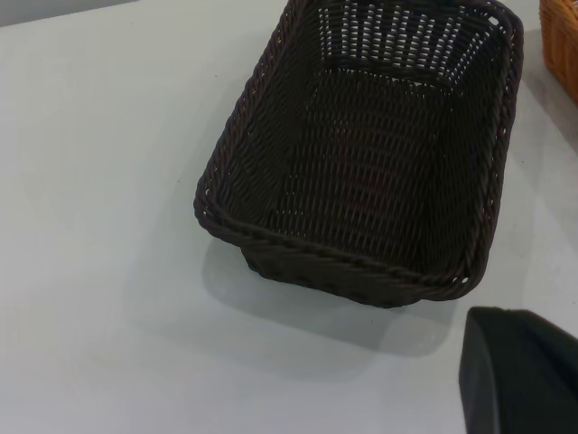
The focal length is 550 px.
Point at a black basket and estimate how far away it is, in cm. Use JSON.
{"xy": [379, 153], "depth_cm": 52.0}
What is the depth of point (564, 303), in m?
0.453
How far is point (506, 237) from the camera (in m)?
0.488
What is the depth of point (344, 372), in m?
0.424
